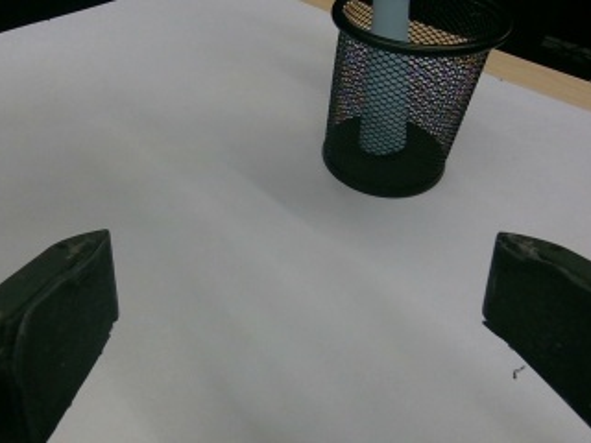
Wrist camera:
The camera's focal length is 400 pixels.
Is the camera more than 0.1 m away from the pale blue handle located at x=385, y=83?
Yes.
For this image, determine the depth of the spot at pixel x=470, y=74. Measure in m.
About 0.207 m.
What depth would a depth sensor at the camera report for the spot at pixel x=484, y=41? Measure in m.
Roughly 0.190 m from the viewpoint.
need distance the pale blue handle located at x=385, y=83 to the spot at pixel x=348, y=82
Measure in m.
Straight line: 0.022 m.
